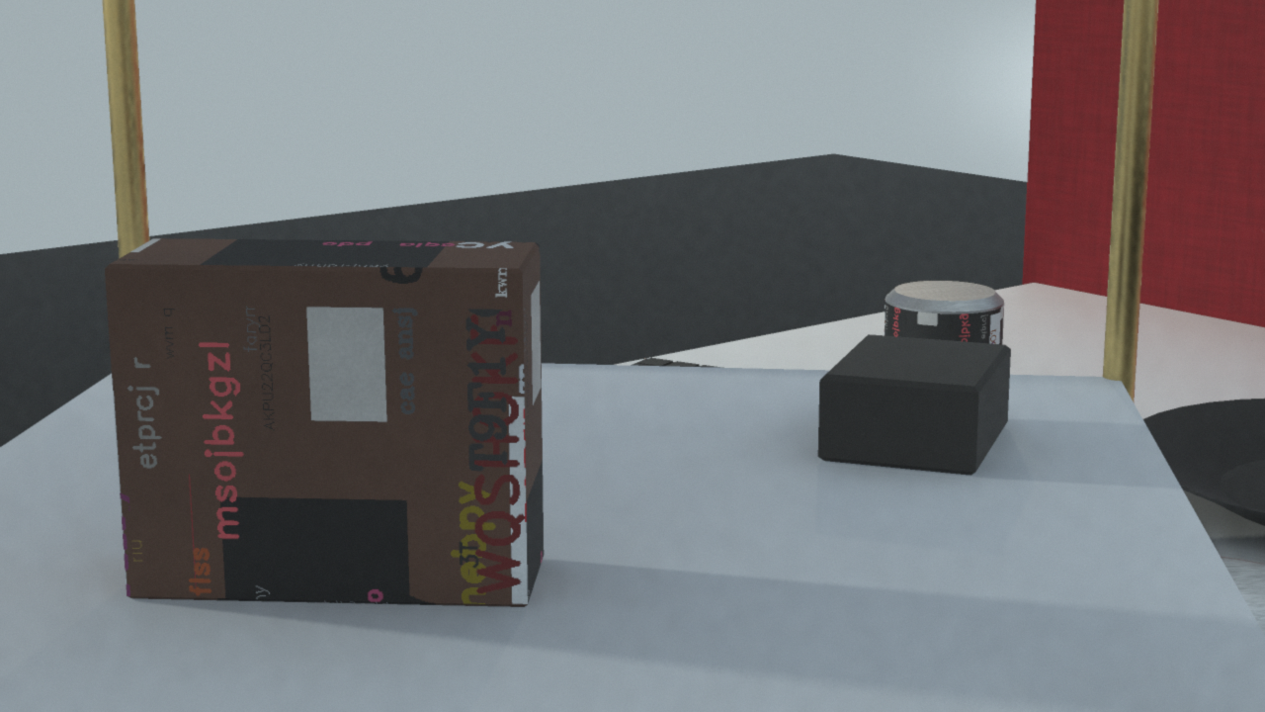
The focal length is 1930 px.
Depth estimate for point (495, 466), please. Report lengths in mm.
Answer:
381
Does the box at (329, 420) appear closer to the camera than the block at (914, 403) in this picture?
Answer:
Yes
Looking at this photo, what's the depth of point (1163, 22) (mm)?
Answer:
1426
